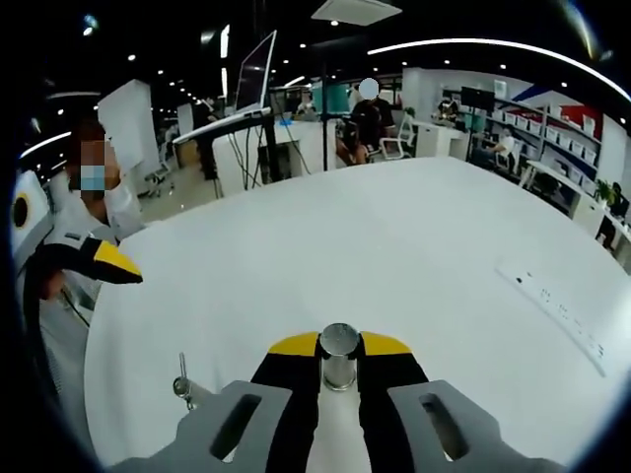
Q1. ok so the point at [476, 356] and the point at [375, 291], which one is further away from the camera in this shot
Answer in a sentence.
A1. Between the point at [476, 356] and the point at [375, 291], the greater distance from the camera belongs to the point at [375, 291].

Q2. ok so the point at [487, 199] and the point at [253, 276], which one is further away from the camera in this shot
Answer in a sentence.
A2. Between the point at [487, 199] and the point at [253, 276], the greater distance from the camera belongs to the point at [487, 199].

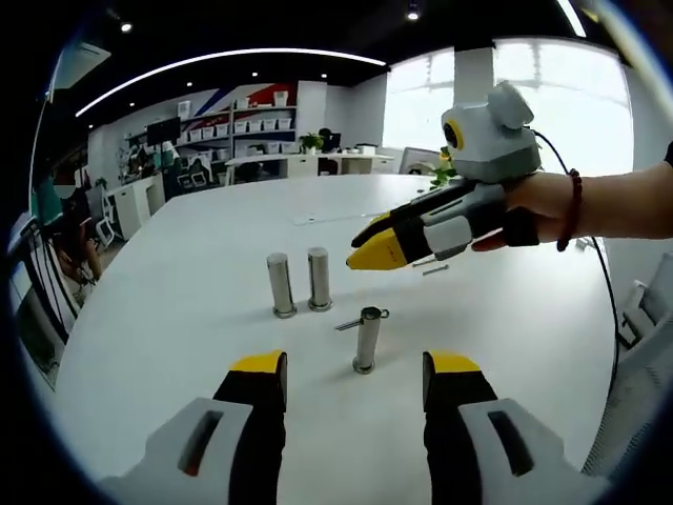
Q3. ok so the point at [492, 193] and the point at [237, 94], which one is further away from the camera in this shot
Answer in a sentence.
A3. Between the point at [492, 193] and the point at [237, 94], the greater distance from the camera belongs to the point at [237, 94].

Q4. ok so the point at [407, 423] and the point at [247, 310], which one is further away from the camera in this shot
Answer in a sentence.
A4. Between the point at [407, 423] and the point at [247, 310], the greater distance from the camera belongs to the point at [247, 310].

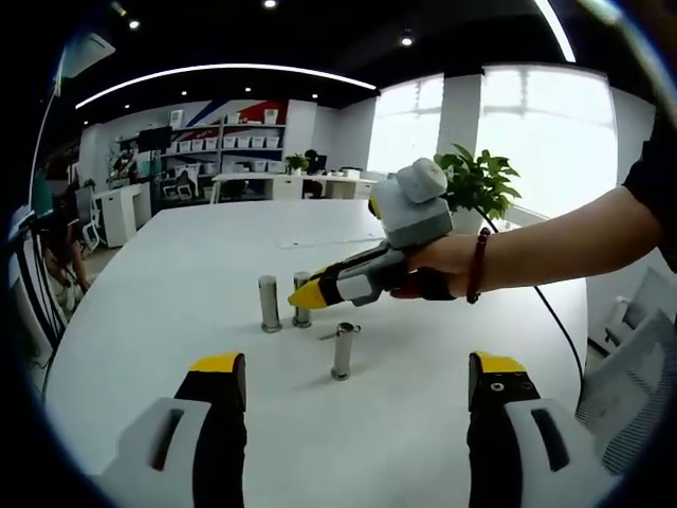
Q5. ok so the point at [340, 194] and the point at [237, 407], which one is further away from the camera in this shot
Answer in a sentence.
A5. Between the point at [340, 194] and the point at [237, 407], the greater distance from the camera belongs to the point at [340, 194].

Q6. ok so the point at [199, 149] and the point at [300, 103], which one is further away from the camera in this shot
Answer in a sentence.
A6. Between the point at [199, 149] and the point at [300, 103], the greater distance from the camera belongs to the point at [300, 103].

